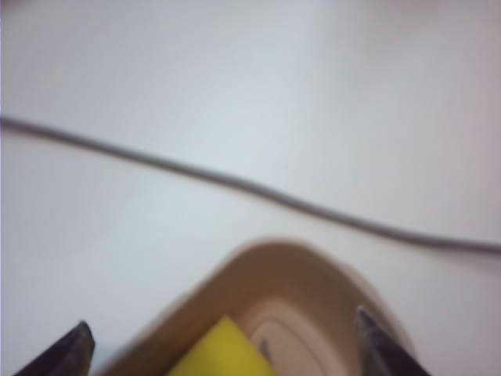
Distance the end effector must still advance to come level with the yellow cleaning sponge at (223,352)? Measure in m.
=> Estimated 0.050 m.
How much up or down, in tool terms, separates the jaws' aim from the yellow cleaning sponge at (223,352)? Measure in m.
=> That's 0.076 m down, gripper frame.
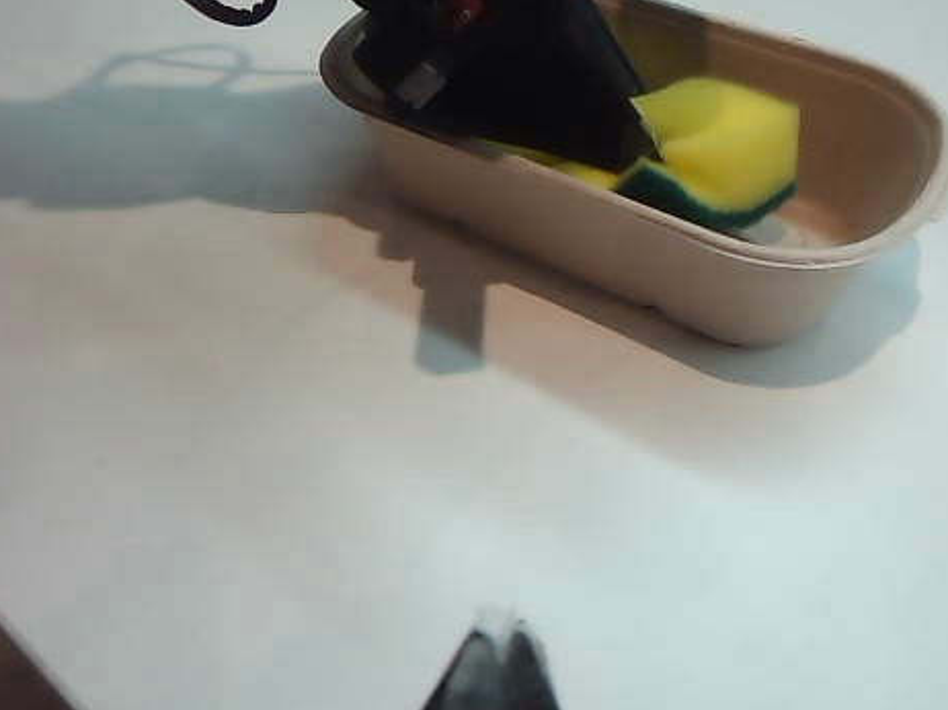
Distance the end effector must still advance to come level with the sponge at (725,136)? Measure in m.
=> Estimated 0.203 m.
